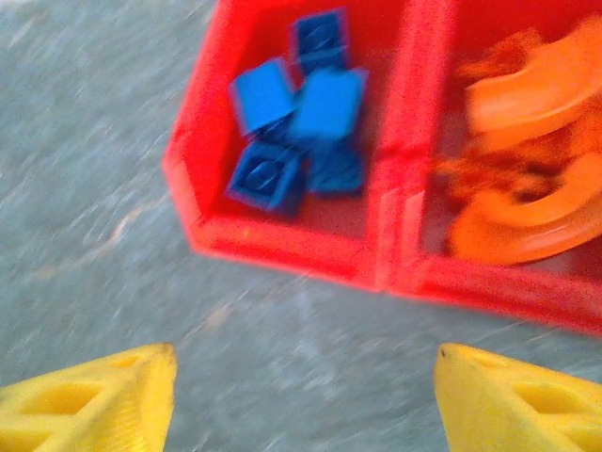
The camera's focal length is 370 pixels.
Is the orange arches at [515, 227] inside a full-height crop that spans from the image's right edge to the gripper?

yes

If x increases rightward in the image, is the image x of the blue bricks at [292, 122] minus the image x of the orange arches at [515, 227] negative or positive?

negative

